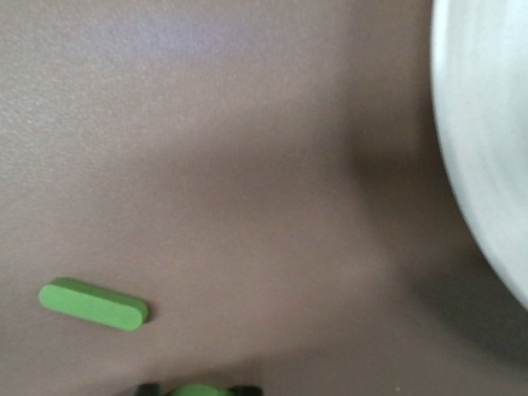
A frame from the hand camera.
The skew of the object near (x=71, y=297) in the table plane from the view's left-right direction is 17°.
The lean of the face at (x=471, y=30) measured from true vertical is 51°.
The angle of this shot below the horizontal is 81°.
